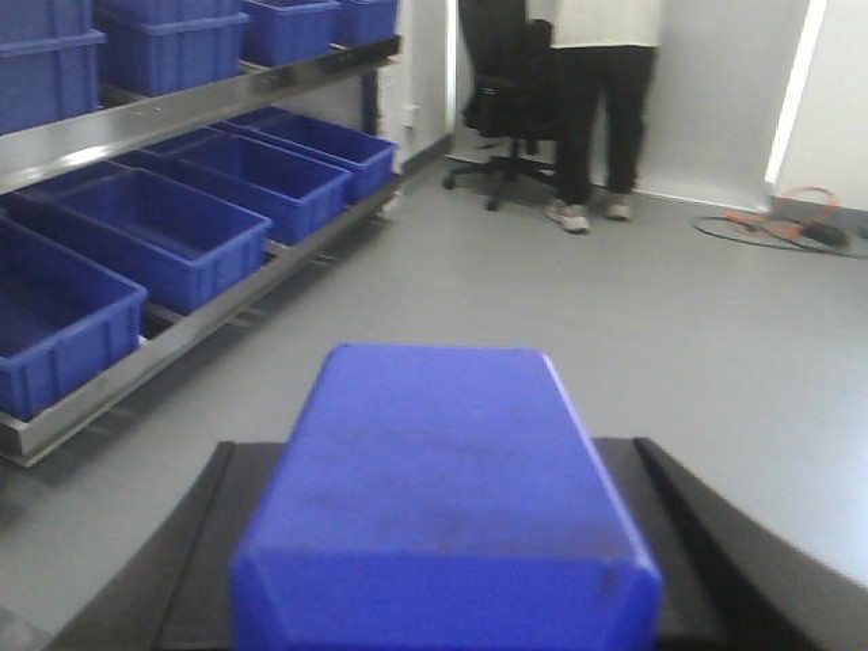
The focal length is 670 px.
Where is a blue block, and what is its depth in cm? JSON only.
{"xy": [441, 511], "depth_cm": 7.6}
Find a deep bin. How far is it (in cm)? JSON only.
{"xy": [242, 159], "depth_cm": 233.1}
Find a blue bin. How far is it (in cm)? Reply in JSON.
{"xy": [79, 294], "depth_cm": 153.0}
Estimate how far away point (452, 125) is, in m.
3.60
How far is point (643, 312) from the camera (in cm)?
221.1
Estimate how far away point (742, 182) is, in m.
3.07
